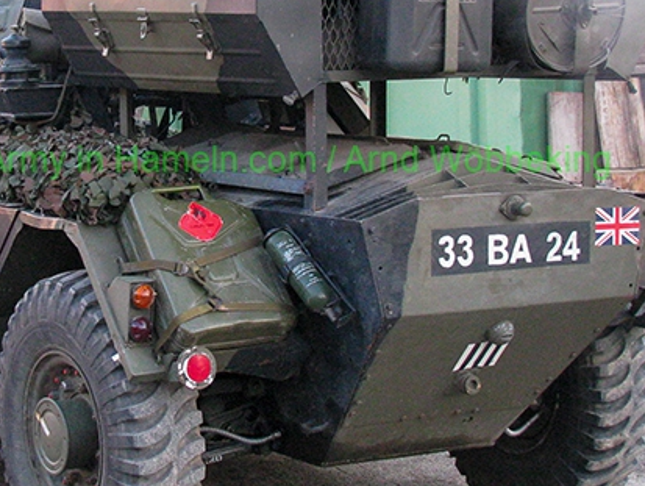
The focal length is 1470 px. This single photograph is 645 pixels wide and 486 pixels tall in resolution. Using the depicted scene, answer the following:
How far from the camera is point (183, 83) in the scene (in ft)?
16.5

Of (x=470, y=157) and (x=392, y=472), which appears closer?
(x=470, y=157)

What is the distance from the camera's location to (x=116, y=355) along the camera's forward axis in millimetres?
4658

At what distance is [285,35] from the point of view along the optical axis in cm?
453

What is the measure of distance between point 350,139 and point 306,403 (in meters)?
1.02

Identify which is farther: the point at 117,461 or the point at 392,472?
the point at 392,472

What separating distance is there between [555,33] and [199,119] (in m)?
1.46

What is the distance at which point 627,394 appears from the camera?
5503 millimetres

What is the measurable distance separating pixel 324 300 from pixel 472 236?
0.51 metres

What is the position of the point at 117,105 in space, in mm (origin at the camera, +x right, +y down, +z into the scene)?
(-825, -554, 5890)

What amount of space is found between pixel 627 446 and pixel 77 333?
214cm

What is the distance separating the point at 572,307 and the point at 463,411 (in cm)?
52

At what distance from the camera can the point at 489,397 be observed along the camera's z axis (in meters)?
5.12

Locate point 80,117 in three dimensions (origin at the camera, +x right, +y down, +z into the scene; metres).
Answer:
(-0.95, -0.49, 5.73)

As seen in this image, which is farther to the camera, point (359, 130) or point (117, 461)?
point (359, 130)

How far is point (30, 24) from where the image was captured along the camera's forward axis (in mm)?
5649

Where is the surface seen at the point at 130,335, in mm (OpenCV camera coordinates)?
(-601, 289, 4599)

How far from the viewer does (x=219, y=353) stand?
4.69m

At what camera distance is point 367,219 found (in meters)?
4.54

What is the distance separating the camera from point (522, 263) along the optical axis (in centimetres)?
479

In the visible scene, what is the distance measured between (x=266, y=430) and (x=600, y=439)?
124 centimetres
